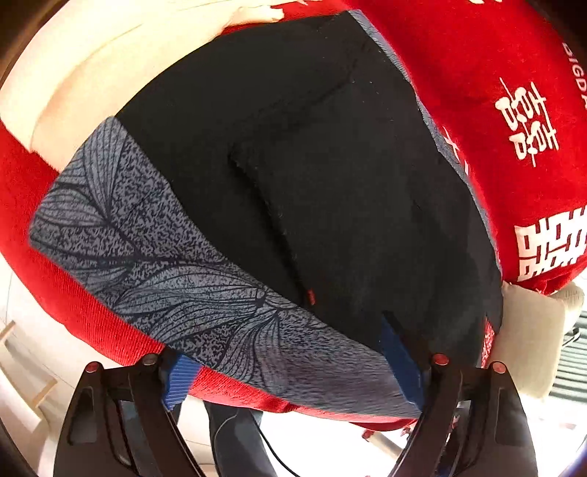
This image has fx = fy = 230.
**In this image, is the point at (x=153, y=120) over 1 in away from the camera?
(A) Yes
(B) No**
A

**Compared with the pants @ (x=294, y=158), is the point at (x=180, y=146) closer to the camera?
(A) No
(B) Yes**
B

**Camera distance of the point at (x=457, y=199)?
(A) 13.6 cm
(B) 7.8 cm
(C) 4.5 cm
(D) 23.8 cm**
D

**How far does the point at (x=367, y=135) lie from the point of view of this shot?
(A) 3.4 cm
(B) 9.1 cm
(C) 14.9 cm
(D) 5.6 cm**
C

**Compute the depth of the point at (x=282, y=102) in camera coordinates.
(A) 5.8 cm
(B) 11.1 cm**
B

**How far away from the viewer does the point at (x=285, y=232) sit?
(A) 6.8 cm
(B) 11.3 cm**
B

